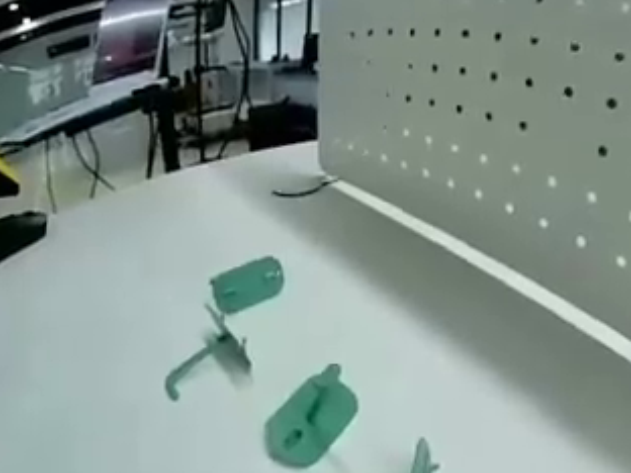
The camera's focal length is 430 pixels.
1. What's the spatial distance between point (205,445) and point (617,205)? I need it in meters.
Estimated: 0.221 m.
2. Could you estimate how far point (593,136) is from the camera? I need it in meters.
0.177 m from the camera.
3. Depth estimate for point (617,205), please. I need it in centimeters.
Maybe 17.2 cm.
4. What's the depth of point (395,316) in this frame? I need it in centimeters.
22.7 cm, roughly.
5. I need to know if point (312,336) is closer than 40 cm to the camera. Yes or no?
yes
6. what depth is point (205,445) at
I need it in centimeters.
About 15.7 cm from the camera.
